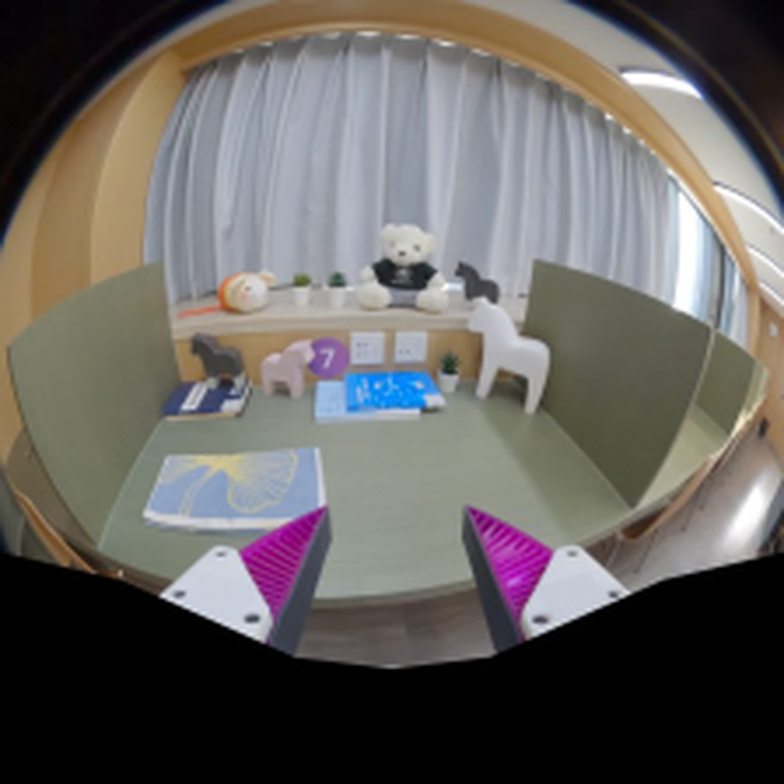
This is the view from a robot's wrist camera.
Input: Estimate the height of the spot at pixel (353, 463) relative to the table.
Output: 0.0cm.
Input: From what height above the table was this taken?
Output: 41.2cm.
